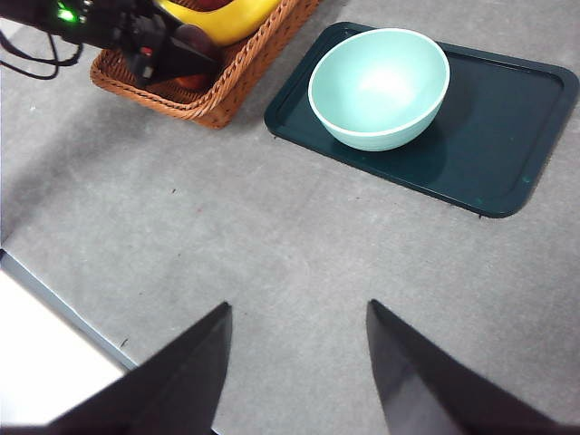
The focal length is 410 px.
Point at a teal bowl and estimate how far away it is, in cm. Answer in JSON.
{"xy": [377, 88], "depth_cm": 40.7}
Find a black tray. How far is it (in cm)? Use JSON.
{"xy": [478, 159], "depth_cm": 35.9}
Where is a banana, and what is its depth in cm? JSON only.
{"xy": [234, 22], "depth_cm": 47.1}
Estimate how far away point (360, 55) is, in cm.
39.4
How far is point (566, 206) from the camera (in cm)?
32.4
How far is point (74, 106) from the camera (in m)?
0.555
